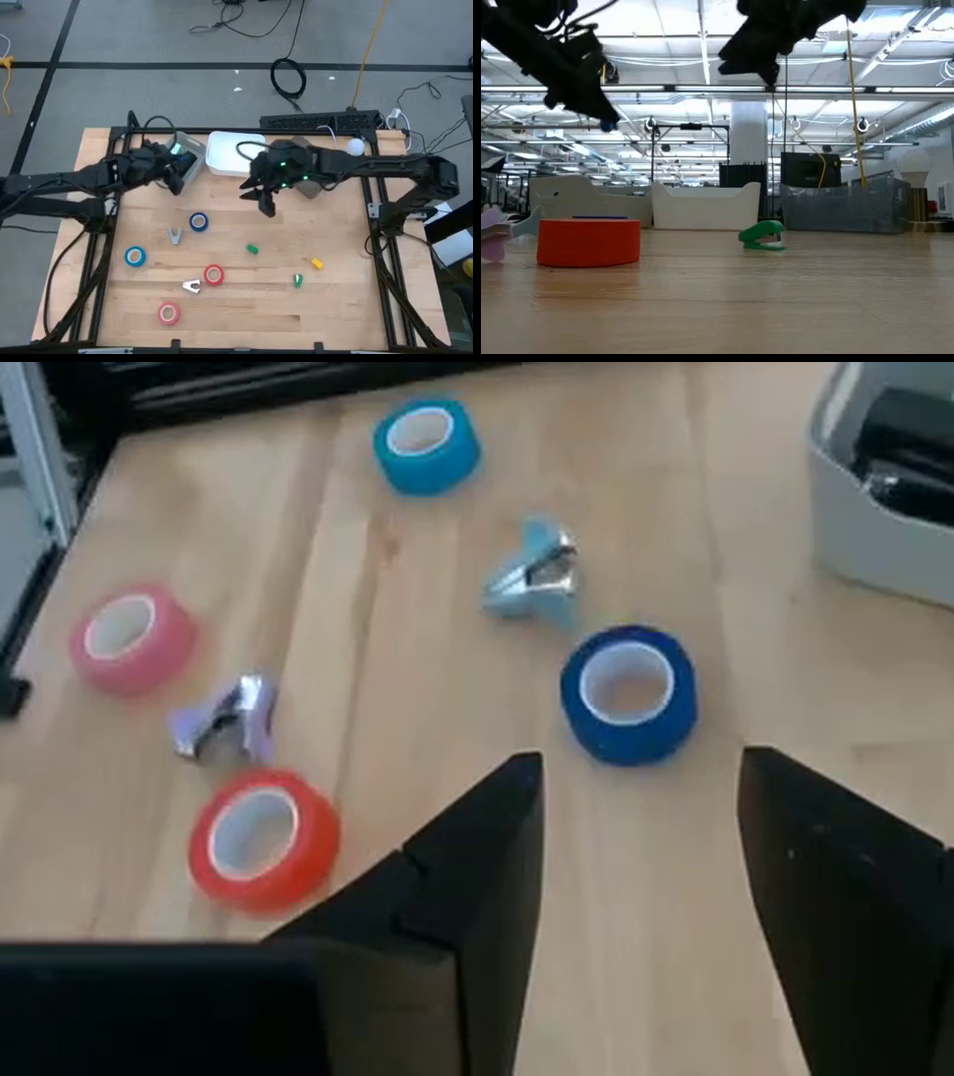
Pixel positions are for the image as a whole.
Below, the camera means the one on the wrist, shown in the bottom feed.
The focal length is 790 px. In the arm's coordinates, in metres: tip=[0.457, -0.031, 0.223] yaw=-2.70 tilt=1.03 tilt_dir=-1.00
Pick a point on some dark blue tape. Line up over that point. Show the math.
Dark blue tape: pixel (626, 692)
Where the gripper would land: (713, 1067)
Gap right in the image ≈ -0.022 m
Gap up in the image ≈ 0.151 m
Image right, in the arm's axes = (cos(yaw), sin(yaw)) = (cos(-2.70), sin(-2.70)) = (-0.904, -0.427)
Image up, in the arm's axes = (-sin(yaw), cos(yaw)) = (0.427, -0.904)
Move = gap right * image right + gap up * image up = -0.022 * (-0.904, -0.427) + 0.151 * (0.427, -0.904) = (0.084, -0.127) m
Target = tip + move = (0.457, -0.031) + (0.084, -0.127) = (0.541, -0.158) m
Length of the move = sqrt(0.084^2 + (-0.127)^2) = 0.152 m
Lined up before the move (within 0.02 m)? 0.152 >= 0.02, so no
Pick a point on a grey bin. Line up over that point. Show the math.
Grey bin: pixel (918, 532)
Where the gripper would land: (713, 1067)
Gap right in the image ≈ 0.109 m
Gap up in the image ≈ 0.188 m
Image right, in the arm's axes = (cos(yaw), sin(yaw)) = (cos(-2.70), sin(-2.70)) = (-0.904, -0.427)
Image up, in the arm's axes = (-sin(yaw), cos(yaw)) = (0.427, -0.904)
Move = gap right * image right + gap up * image up = 0.109 * (-0.904, -0.427) + 0.188 * (0.427, -0.904) = (-0.018, -0.216) m
Target = tip + move = (0.457, -0.031) + (-0.018, -0.216) = (0.439, -0.247) m
Length of the move = sqrt((-0.018)^2 + (-0.216)^2) = 0.217 m
Lined up before the move (within 0.02 m)? 0.217 >= 0.02, so no
